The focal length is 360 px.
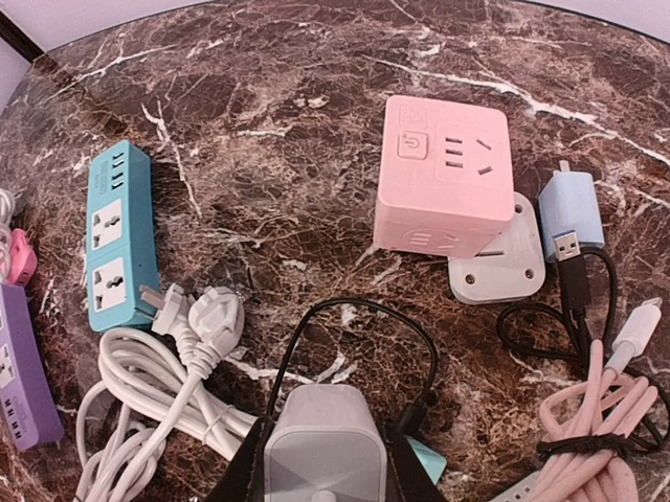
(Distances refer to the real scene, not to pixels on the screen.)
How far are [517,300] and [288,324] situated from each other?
5.55 inches

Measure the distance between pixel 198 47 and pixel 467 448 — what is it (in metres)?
0.427

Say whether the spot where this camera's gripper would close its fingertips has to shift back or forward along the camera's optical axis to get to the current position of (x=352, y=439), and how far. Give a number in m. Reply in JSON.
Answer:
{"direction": "back", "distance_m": 0.020}

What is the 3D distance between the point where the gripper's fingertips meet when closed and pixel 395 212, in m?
0.090

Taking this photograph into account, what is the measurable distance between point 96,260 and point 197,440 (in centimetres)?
15.0

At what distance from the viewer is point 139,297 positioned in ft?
0.720

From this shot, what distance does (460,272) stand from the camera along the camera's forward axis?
0.190 m

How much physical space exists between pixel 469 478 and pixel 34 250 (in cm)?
44.1

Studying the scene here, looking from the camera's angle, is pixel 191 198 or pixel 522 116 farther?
pixel 191 198

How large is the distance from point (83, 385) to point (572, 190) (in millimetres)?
376

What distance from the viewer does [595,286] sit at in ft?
0.598

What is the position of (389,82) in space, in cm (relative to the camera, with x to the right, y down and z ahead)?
(5.0, -13.3, 25.7)

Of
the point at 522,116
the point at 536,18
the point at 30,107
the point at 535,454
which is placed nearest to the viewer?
the point at 535,454

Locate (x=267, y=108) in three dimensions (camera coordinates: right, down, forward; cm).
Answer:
(-4.7, -11.7, 27.5)

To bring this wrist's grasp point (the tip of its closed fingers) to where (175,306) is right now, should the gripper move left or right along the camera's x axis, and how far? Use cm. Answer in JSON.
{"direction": "left", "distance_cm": 9.4}

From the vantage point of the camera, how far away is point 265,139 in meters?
0.265

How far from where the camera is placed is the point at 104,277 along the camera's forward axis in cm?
22.6

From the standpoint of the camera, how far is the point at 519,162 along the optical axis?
8.51 inches

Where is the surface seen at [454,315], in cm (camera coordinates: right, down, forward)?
(7.6, 3.7, 19.9)

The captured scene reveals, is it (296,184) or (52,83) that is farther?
(52,83)

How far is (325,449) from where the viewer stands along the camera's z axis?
74 millimetres

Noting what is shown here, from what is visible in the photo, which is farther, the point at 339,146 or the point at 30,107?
the point at 30,107

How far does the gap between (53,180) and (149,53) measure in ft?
0.612

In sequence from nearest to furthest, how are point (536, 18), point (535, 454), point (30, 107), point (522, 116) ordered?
point (535, 454)
point (522, 116)
point (536, 18)
point (30, 107)

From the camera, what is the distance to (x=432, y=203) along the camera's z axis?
14.0 centimetres

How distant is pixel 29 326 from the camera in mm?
257

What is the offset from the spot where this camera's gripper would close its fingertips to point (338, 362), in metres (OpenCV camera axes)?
(0.007, 0.013, 0.112)
